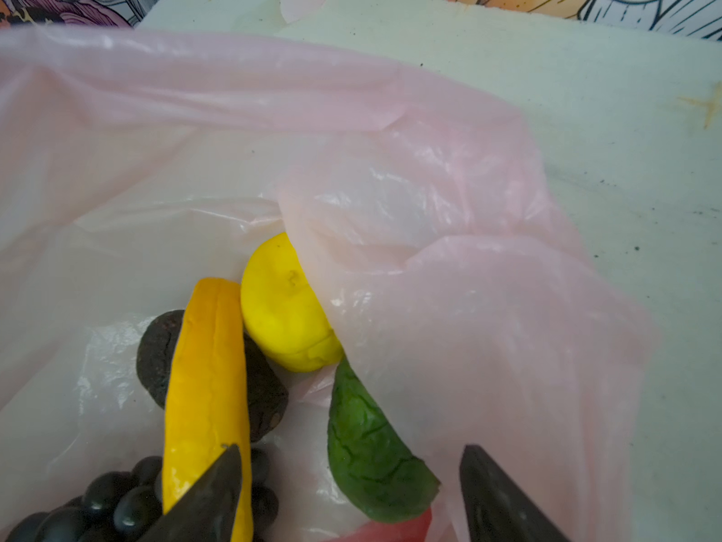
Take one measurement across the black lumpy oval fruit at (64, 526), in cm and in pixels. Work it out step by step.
Actual size: about 2.3 cm
Endpoints: (39, 526), (88, 526)
Apparent size = 88 - 39 = 49 px
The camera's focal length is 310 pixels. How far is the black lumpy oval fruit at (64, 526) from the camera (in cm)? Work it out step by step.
Depth = focal length * actual size / apparent size = 310 * 2.3 / 49 = 14.6 cm
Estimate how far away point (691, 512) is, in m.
0.136
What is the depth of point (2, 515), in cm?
20.3
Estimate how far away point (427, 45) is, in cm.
25.6
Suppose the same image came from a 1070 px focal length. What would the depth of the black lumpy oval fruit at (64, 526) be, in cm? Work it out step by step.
Depth = focal length * actual size / apparent size = 1070 * 2.3 / 49 = 50.2 cm
